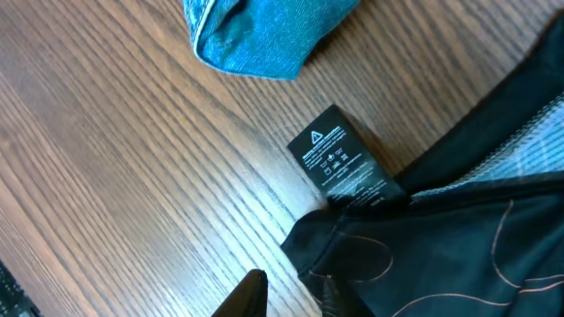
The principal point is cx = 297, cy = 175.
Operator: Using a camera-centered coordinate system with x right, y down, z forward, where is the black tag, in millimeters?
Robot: (18, -5, 140)
